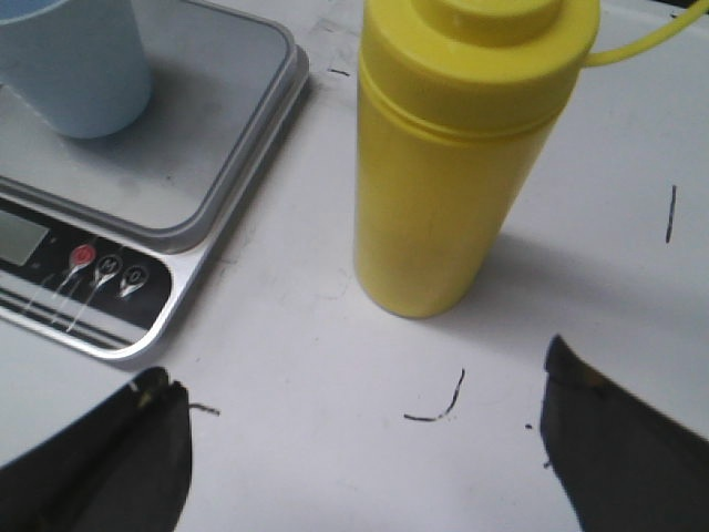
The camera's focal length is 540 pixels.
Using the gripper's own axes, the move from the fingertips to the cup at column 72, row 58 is 0.12 m left, 0.07 m up and 0.14 m forward.
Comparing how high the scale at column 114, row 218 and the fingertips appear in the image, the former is higher.
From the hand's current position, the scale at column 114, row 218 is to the left.
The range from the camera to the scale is 0.26 m.
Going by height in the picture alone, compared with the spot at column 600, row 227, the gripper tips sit lower.
